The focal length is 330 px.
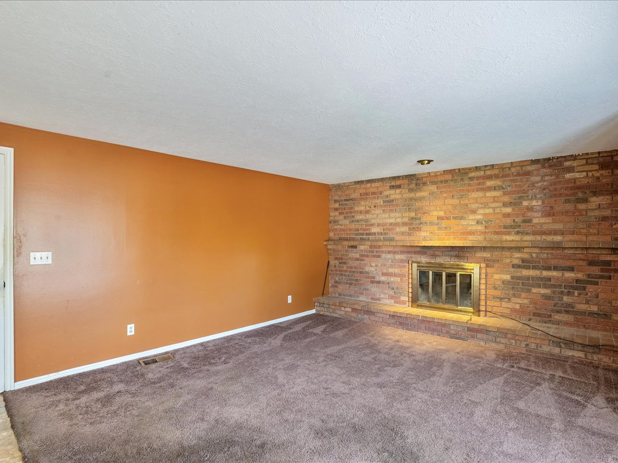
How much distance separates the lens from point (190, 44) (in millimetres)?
1601

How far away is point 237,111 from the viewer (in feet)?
8.07

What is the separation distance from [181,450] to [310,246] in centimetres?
376

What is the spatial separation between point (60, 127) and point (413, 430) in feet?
12.2

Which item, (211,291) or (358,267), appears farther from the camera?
(358,267)

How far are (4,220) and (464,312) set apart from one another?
5083mm

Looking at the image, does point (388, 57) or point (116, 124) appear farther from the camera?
point (116, 124)

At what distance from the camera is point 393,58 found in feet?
5.58

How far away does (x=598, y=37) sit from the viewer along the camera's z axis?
1.48 meters

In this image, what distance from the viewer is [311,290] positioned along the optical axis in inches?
219

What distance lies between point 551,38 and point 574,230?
3.02m

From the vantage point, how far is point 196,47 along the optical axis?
5.33 feet

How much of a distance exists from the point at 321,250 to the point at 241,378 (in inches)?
119

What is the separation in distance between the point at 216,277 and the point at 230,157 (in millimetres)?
1525

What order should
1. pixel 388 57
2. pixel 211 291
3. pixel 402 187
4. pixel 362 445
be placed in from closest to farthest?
pixel 388 57
pixel 362 445
pixel 211 291
pixel 402 187

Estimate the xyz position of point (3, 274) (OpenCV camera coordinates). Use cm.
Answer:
(-257, 36, 281)

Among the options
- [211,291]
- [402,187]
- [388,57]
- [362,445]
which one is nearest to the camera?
[388,57]

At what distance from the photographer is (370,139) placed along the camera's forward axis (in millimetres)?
3113

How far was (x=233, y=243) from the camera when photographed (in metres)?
4.39

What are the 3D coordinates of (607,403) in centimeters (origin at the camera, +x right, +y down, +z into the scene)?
(236, 136, 251)

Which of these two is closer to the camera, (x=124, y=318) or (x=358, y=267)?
(x=124, y=318)

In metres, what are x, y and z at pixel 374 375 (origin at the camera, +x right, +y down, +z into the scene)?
(0.63, 1.37, 3.08)

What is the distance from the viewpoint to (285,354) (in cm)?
365
